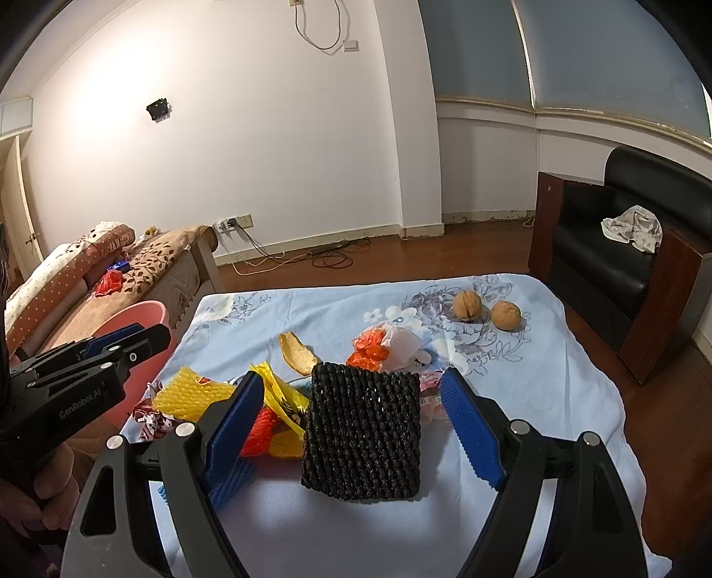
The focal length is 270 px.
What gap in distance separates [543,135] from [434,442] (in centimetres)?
241.0

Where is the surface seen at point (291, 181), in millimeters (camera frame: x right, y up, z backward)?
(-399, 767, -1590)

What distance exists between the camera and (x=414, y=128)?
1359 mm

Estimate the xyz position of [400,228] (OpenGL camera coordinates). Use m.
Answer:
(0.310, 0.489, -1.761)

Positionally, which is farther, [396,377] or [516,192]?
[516,192]

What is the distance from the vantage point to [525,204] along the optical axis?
1.880 m

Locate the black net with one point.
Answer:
(363, 429)

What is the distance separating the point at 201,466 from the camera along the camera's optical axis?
0.057 m

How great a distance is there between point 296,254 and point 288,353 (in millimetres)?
1546

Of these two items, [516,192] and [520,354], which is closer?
[520,354]

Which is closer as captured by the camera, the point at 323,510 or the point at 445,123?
the point at 323,510

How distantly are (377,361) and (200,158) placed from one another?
183.6 cm

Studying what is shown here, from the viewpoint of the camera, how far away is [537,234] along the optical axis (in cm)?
109.4

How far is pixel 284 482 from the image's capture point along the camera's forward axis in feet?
0.585

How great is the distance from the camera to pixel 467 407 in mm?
88

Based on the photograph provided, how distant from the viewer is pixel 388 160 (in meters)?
1.574

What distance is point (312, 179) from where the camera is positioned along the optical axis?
62.95 inches

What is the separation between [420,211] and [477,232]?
0.481 metres
